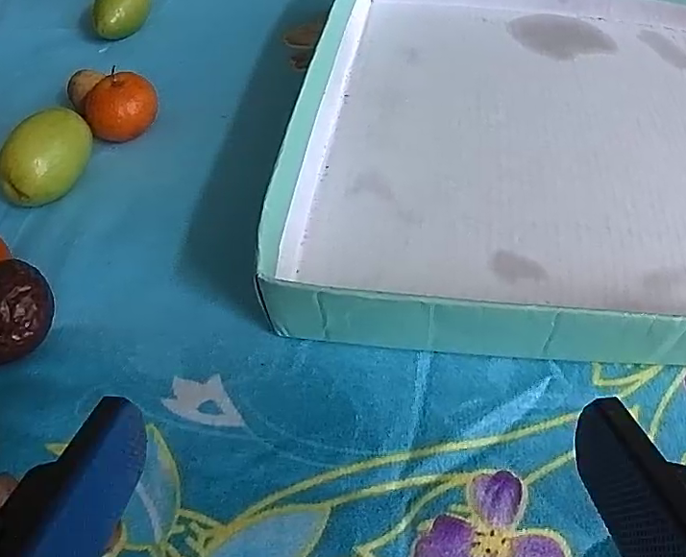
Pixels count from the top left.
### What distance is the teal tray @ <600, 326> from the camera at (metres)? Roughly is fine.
About 0.15 m from the camera.

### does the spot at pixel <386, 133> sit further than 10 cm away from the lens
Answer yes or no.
yes

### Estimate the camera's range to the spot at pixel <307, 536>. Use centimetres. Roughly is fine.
The spot at pixel <307, 536> sits about 15 cm away.

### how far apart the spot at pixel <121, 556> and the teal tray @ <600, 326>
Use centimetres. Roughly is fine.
Just about 15 cm.

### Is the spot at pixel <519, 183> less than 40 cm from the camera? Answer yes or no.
yes

